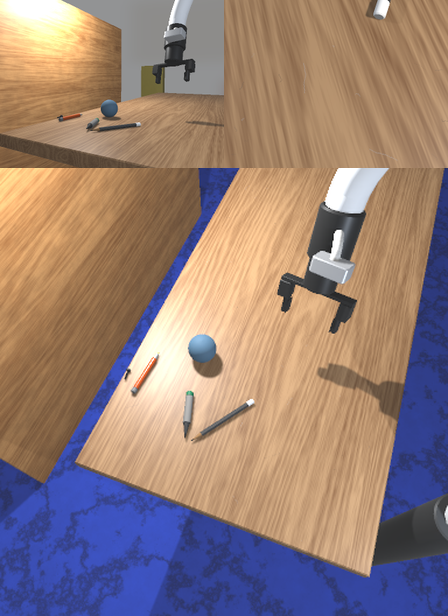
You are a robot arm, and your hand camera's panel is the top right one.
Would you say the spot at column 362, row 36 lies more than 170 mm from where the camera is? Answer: yes
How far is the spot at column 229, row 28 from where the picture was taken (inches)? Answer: 11 in or so.
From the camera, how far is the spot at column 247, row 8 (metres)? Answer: 0.28 m.
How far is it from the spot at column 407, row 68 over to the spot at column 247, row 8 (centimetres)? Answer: I get 14 cm.
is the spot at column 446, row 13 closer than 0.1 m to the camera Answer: no
